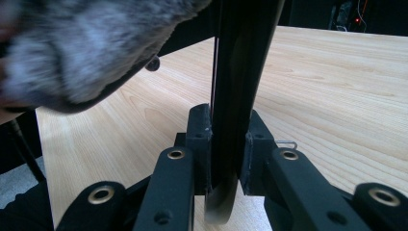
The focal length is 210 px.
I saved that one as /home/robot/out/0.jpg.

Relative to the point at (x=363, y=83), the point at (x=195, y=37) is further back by 41 inches.
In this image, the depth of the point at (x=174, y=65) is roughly 17 inches.
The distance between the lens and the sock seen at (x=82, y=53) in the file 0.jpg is 4 inches.
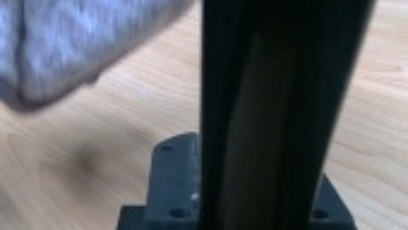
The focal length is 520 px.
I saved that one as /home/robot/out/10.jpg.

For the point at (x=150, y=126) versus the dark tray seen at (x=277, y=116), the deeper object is the point at (x=150, y=126).
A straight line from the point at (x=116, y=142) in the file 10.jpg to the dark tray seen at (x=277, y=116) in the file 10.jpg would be 11 inches long.
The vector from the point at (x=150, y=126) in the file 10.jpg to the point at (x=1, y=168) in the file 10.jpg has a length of 4 inches.
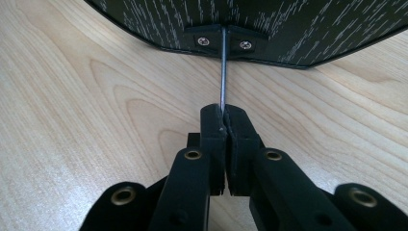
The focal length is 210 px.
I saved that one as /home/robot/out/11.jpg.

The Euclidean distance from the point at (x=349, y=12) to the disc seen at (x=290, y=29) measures 1 inch.
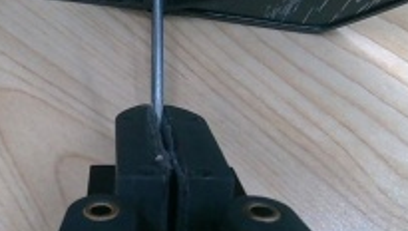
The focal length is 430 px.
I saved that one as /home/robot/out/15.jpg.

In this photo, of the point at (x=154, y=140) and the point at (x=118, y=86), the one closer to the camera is the point at (x=154, y=140).
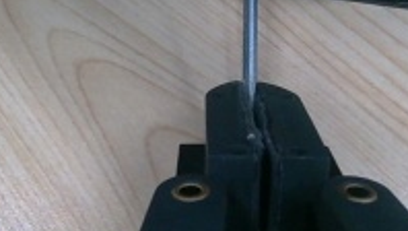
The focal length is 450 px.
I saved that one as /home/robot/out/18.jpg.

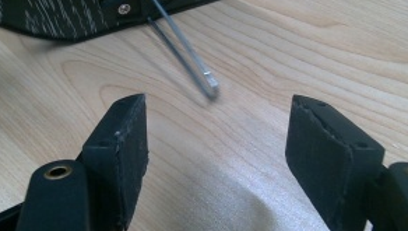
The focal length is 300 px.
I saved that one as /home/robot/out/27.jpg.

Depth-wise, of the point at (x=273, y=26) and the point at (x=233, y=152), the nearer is the point at (x=233, y=152).
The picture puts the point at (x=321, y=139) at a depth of 3 inches.
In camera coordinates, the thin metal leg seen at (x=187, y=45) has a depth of 7 inches.
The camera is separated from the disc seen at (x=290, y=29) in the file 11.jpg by 4 inches.
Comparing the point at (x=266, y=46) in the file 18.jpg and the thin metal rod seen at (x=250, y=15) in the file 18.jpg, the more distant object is the point at (x=266, y=46) in the file 18.jpg.
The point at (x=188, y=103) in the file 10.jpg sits 14 inches from the camera.
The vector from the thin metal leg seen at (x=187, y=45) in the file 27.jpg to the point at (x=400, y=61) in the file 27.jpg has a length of 5 inches.
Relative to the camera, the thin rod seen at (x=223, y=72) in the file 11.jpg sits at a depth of 4 inches.
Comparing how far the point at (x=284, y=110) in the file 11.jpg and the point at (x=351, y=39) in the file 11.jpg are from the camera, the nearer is the point at (x=351, y=39) in the file 11.jpg.
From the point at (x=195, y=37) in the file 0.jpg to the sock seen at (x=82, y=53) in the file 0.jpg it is 51 inches.
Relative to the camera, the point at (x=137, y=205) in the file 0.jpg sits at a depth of 3 inches.
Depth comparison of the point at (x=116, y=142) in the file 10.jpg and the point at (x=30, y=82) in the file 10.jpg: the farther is the point at (x=116, y=142) in the file 10.jpg.
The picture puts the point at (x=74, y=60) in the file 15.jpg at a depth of 5 inches.
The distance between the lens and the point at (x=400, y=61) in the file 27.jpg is 7 inches.
